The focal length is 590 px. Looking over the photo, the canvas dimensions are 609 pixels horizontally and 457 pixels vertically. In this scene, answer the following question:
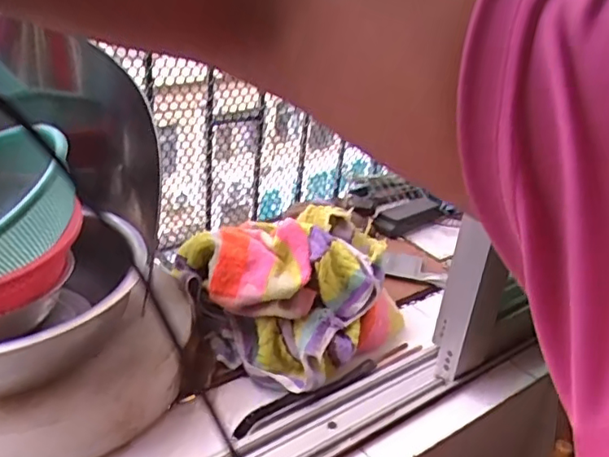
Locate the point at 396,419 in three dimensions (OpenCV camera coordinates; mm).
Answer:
(115, 239, 734)

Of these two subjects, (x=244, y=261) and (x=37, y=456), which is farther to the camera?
(x=244, y=261)

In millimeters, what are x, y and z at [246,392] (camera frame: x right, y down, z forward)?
(-78, 218, 781)

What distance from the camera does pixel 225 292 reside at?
79.2 centimetres

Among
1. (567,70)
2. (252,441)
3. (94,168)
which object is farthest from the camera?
(94,168)

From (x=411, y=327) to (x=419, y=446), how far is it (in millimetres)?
274

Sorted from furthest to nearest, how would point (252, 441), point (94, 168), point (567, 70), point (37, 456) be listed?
1. point (94, 168)
2. point (252, 441)
3. point (37, 456)
4. point (567, 70)

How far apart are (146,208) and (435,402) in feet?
1.62

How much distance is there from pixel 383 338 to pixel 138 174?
0.44 metres

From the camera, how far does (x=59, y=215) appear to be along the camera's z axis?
680 mm

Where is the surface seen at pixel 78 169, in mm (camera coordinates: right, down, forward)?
(-336, -88, 870)

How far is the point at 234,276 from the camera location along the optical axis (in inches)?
31.72

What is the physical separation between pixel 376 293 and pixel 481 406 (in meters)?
0.21

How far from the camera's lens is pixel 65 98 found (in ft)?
2.65

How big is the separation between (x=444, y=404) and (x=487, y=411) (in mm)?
55

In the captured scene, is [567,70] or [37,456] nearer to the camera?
[567,70]

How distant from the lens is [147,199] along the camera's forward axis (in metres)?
0.87

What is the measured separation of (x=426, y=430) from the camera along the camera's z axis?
28.41 inches

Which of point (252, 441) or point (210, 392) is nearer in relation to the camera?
point (252, 441)

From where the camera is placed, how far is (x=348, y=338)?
0.82 meters

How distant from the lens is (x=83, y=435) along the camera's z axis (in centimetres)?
61.9

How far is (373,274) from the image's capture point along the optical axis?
900 millimetres

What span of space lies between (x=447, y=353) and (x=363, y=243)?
21.3cm
